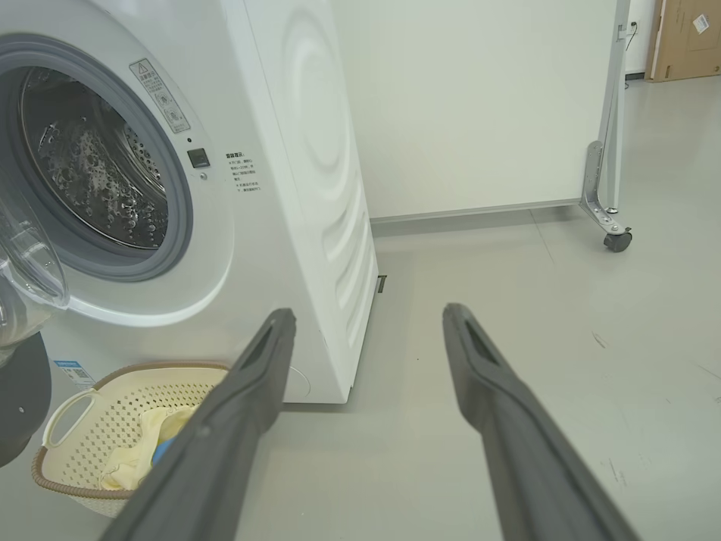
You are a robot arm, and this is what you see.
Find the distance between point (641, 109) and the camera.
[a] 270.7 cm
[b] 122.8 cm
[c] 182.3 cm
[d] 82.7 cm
[c]
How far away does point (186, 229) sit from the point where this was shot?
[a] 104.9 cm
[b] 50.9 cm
[b]
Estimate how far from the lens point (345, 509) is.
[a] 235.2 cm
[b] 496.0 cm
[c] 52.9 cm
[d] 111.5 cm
[c]
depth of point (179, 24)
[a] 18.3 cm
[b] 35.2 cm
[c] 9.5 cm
[b]
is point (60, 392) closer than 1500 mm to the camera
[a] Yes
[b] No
[a]
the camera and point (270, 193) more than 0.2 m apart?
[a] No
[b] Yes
[b]
